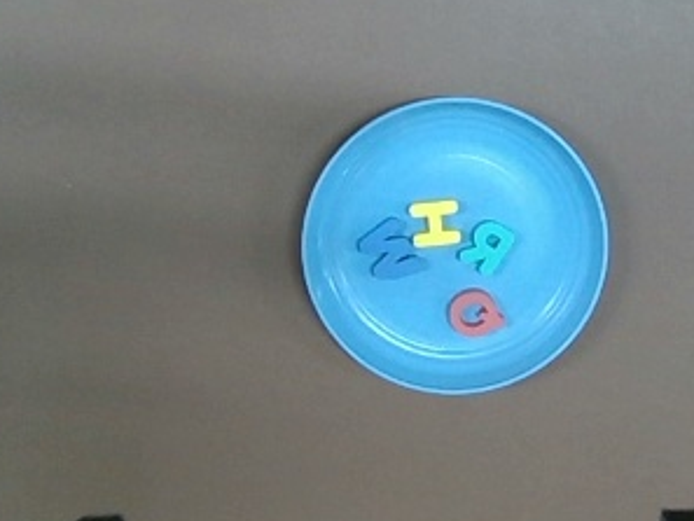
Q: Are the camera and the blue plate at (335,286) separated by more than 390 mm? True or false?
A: true
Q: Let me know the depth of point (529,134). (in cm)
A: 56.2 cm
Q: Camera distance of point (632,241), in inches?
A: 23.2 in
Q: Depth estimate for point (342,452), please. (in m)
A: 0.649 m
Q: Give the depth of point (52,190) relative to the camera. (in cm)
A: 61.9 cm
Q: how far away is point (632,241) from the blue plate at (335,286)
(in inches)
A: 7.9 in
